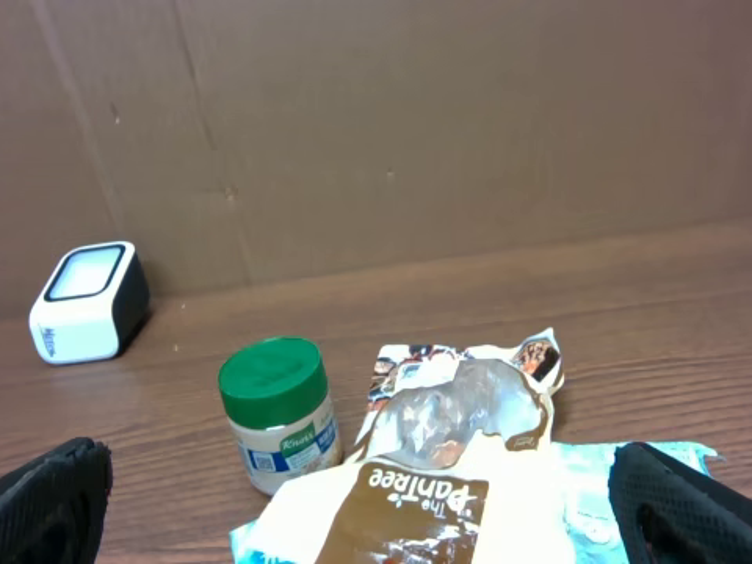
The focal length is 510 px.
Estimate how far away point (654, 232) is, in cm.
61.0
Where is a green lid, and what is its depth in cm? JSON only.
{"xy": [273, 378], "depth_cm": 30.3}
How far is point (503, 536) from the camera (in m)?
0.23
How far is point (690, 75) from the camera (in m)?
0.55
